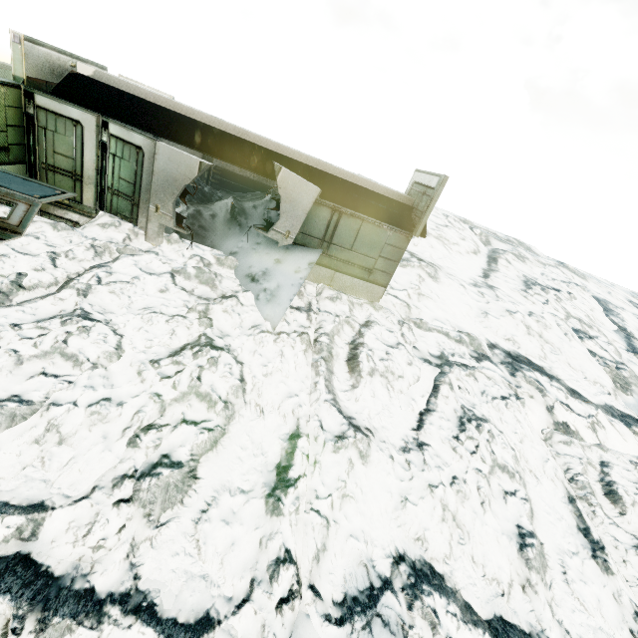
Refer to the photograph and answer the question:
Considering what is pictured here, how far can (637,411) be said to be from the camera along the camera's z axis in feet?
37.7

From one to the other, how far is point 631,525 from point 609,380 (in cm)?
732

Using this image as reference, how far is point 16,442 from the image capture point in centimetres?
432

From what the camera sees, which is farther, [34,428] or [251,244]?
[251,244]

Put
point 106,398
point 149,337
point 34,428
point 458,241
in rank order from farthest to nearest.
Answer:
point 458,241 → point 149,337 → point 106,398 → point 34,428

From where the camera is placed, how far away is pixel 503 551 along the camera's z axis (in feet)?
18.4

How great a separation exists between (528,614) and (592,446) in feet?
19.2

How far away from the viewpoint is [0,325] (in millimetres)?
5398

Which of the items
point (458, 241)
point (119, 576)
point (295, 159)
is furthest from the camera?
point (458, 241)

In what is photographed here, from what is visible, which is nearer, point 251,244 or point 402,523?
point 402,523

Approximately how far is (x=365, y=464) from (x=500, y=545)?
8.96ft

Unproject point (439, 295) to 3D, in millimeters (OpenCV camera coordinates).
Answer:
(4860, -948, 12906)

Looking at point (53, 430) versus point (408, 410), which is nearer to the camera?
point (53, 430)

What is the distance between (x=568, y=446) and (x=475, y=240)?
16.9 metres

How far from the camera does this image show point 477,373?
951cm

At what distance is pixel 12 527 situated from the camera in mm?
3699

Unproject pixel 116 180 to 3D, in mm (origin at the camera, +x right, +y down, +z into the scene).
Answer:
(-5559, -3784, 8742)

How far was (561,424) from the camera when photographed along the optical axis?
9070 mm

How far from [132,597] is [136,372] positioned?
10.5 ft

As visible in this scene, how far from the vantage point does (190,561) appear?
410 centimetres

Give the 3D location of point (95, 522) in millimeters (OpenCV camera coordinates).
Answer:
(-2772, 2525, 3951)

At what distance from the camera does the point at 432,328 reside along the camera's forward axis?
1071cm

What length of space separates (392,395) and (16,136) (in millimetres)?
11484
